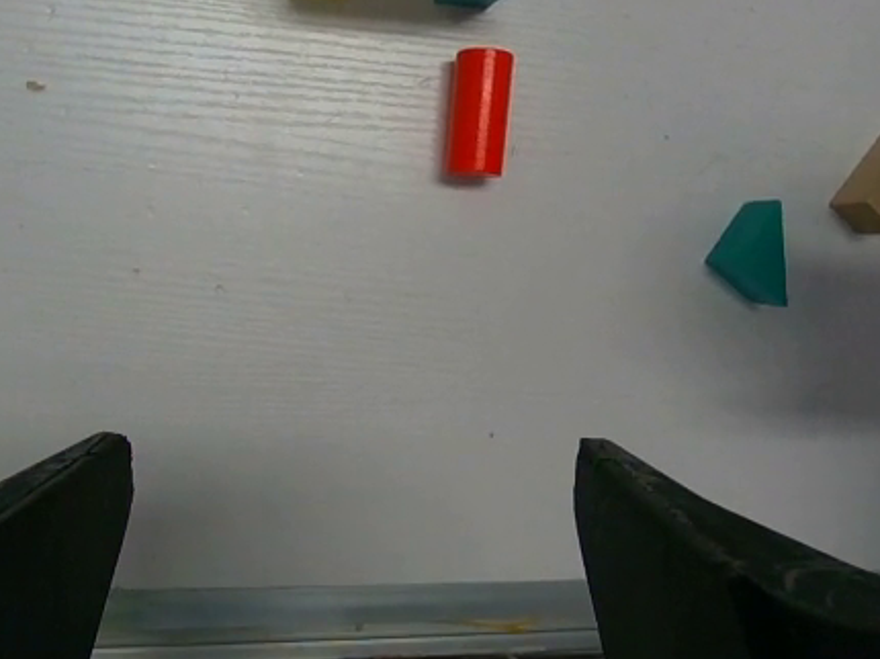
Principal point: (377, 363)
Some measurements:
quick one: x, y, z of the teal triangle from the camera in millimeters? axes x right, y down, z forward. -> (168, -50, 364)
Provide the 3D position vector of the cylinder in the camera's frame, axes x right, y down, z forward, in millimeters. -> (43, -116, 326)
